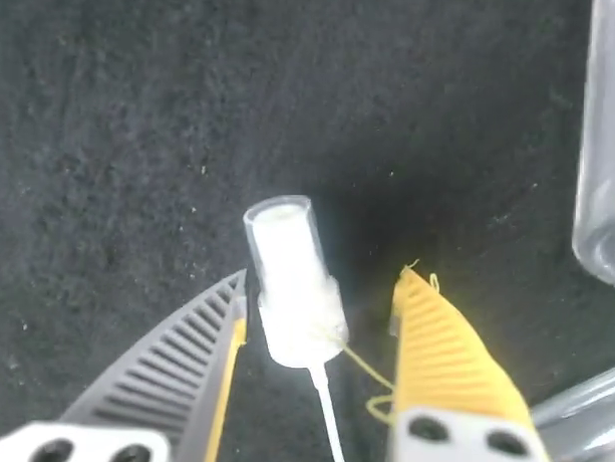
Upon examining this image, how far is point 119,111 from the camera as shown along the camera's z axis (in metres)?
0.109

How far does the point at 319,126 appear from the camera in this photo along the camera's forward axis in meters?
0.113

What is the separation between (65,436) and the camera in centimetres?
7.1

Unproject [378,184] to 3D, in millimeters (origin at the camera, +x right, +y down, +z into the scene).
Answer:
(19, -12, 119)

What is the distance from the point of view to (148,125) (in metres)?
0.111

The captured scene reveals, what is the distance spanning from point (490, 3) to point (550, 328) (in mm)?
95

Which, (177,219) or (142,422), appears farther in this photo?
(177,219)

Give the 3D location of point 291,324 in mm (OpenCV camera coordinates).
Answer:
(-4, 24, 115)

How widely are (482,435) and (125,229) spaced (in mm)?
96

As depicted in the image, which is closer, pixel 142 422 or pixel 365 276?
pixel 142 422

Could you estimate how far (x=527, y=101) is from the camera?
0.112 metres

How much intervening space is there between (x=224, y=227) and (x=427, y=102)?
2.41 inches

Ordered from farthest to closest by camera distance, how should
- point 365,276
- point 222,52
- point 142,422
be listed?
point 365,276 → point 222,52 → point 142,422

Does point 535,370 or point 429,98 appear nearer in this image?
point 429,98

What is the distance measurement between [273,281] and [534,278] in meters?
0.077

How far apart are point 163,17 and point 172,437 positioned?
8.6cm

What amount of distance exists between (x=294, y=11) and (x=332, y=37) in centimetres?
1.0

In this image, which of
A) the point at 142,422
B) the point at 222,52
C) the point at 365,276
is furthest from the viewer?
the point at 365,276

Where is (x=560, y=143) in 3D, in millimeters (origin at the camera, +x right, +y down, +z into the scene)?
(64, -22, 117)

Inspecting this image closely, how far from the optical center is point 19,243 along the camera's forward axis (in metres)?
0.123

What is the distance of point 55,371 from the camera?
14.2cm

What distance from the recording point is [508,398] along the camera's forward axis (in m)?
0.083

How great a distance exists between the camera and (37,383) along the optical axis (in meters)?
0.143
